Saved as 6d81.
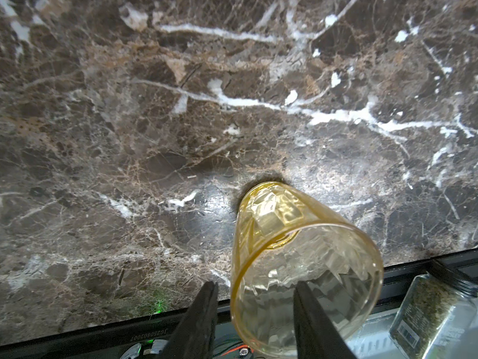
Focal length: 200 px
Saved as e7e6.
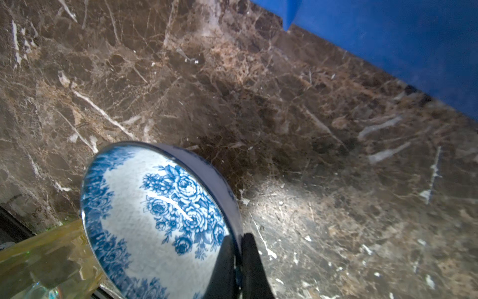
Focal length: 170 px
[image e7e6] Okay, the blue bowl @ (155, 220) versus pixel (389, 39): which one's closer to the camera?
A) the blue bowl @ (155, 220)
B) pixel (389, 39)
B
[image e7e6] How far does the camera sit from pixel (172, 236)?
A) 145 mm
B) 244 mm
A
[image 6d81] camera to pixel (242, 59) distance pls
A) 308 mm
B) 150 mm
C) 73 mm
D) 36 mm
B
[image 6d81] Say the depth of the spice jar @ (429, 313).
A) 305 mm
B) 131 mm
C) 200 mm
C
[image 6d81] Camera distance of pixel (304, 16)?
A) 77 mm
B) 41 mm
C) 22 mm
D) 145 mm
D
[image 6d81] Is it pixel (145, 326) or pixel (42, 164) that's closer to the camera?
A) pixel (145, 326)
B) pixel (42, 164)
B
